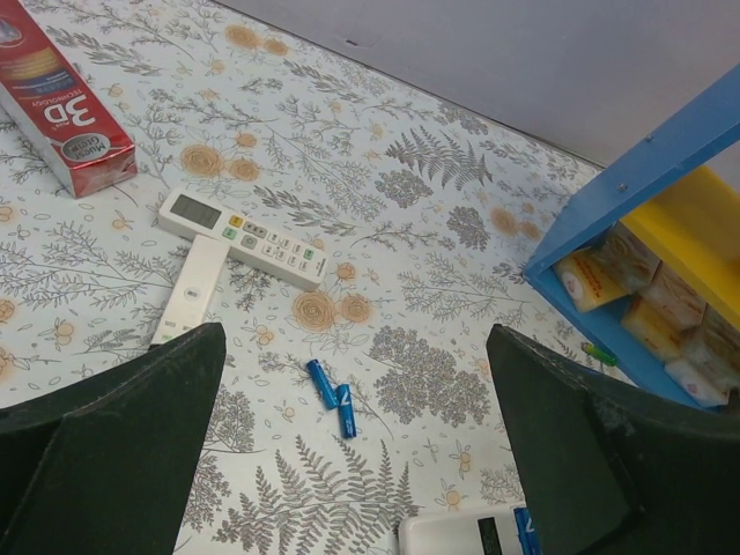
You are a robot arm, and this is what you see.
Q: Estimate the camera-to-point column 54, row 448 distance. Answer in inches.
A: 2.7 inches, roughly.
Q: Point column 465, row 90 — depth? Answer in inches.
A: Depth: 25.6 inches.
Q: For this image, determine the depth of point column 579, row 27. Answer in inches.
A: Approximately 22.0 inches.
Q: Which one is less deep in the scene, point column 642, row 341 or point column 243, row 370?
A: Should be point column 243, row 370.
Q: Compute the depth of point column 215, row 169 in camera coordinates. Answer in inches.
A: It's about 17.1 inches away.
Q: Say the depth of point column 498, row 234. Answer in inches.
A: Looks like 21.6 inches.
